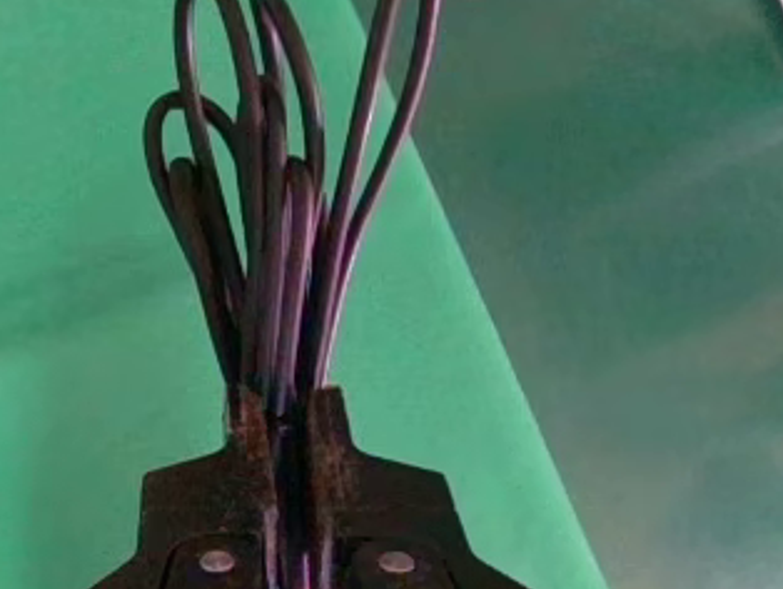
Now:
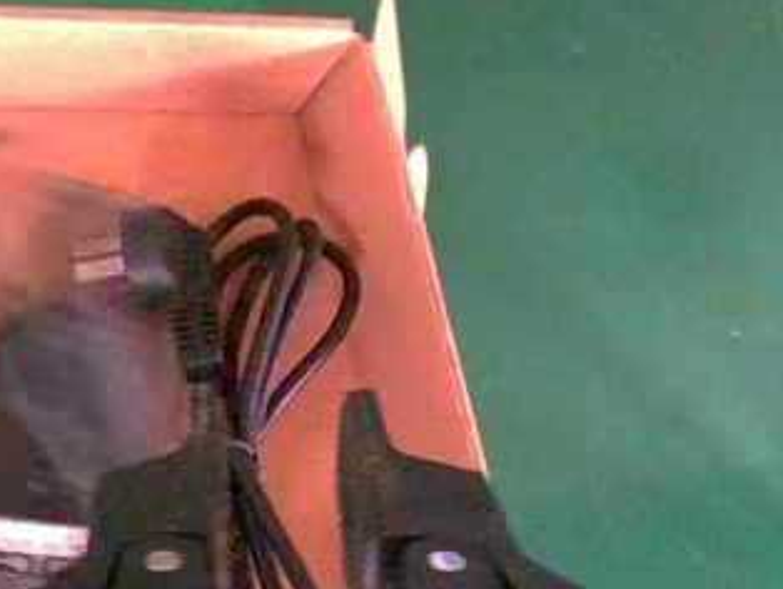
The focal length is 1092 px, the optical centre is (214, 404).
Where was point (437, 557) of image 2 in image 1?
on the gripper
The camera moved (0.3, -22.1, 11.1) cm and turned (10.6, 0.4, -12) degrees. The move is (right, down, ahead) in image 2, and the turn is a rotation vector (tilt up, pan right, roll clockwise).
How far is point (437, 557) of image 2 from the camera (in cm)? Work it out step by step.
Same point in image 1: it moves with the camera, so can't triangulate
Depth by eye ≈ 11.2 cm
